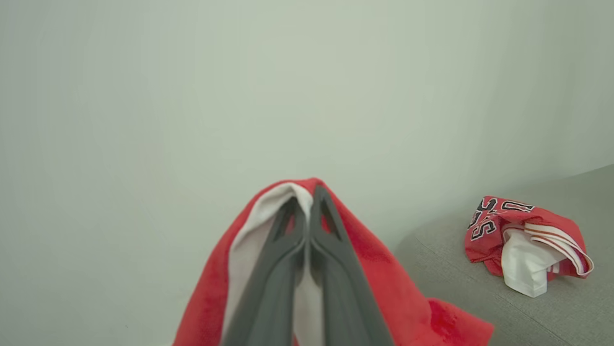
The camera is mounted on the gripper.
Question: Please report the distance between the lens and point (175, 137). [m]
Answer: Approximately 0.512m

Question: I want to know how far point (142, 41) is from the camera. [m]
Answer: Approximately 0.445m

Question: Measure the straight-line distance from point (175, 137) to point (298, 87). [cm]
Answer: Approximately 24.5cm

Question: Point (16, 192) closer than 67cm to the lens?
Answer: Yes

